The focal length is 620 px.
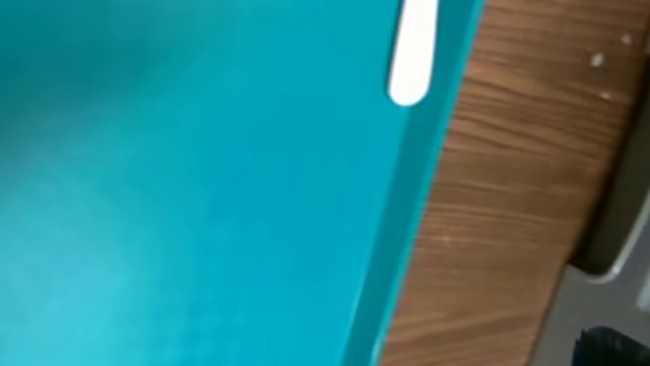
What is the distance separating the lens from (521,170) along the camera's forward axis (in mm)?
394

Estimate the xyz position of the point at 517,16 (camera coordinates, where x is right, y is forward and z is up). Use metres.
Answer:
(0.105, 0.340, 0.091)

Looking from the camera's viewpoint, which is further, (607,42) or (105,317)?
(607,42)

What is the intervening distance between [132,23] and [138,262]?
11.5cm

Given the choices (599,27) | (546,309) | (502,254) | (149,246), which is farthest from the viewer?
(546,309)

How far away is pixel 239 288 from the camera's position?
13.06 inches

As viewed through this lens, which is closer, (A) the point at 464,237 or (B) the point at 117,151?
(B) the point at 117,151

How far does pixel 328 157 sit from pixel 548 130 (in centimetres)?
15.2

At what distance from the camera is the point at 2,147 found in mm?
245

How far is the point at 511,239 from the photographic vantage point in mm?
418

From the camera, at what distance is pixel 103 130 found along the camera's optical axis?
261 millimetres

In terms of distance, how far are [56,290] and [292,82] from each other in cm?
14.7

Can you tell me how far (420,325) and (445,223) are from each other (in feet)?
0.24

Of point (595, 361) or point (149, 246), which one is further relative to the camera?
point (149, 246)

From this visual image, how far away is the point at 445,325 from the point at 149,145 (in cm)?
24.3

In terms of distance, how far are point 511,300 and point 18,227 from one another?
32.5 centimetres

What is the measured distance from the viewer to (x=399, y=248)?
35.7 centimetres

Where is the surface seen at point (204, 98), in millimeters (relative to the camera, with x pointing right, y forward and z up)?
(-55, 276, 39)

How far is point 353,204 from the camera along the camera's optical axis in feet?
1.12

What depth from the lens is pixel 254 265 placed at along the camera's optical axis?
33.0cm

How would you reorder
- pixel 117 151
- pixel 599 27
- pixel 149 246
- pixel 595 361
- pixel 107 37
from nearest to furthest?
pixel 595 361, pixel 107 37, pixel 117 151, pixel 149 246, pixel 599 27

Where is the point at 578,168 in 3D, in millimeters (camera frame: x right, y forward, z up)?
(164, 417, 10)

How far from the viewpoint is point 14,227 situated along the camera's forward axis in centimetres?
26.1
